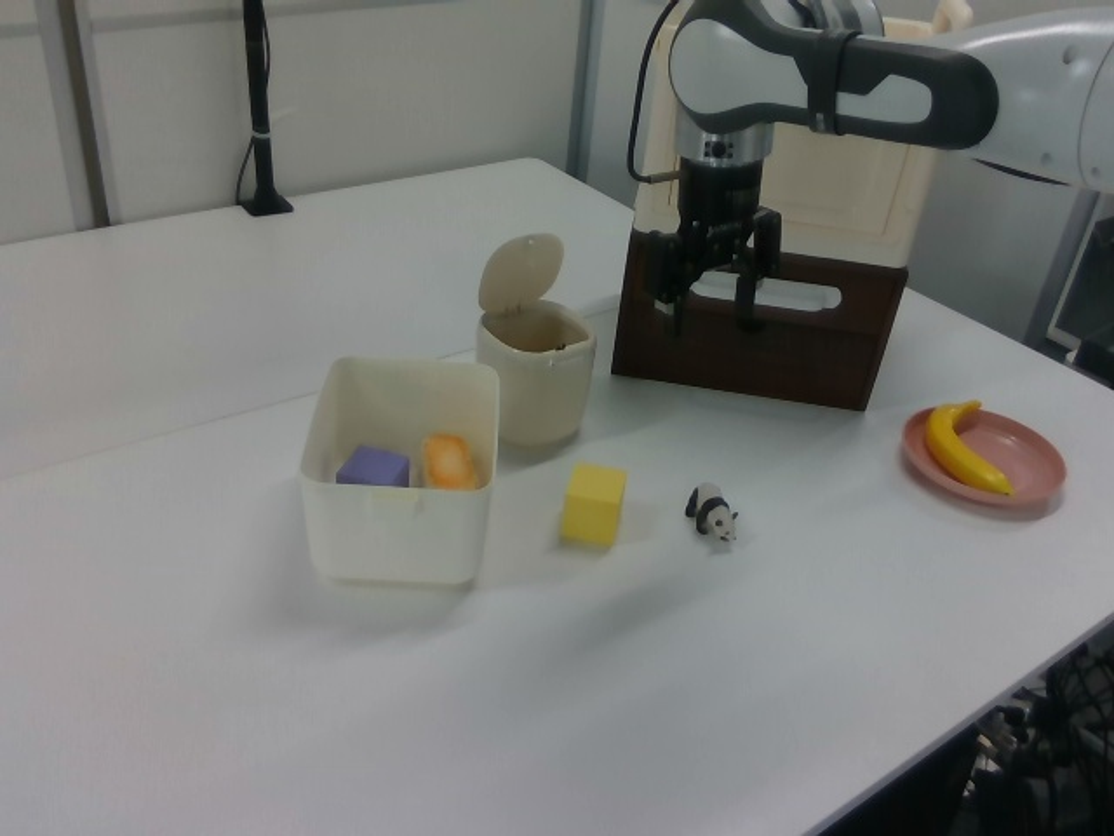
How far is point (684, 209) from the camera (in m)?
0.957
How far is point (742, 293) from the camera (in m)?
1.042
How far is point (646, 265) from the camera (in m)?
0.971
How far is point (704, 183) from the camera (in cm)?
93.2
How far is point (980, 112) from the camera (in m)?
0.652
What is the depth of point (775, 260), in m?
1.027
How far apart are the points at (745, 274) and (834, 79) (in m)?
0.340
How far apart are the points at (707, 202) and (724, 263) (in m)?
0.077
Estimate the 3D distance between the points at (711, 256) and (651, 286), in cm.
6.0
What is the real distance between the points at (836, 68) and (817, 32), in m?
0.037
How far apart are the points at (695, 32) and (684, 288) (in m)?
0.269
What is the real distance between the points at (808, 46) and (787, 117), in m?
0.050
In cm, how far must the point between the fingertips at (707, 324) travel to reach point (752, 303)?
5.0
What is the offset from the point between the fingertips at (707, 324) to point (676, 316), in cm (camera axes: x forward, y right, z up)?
-4.2, -3.5, 0.4
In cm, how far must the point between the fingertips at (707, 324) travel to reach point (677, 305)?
5.9
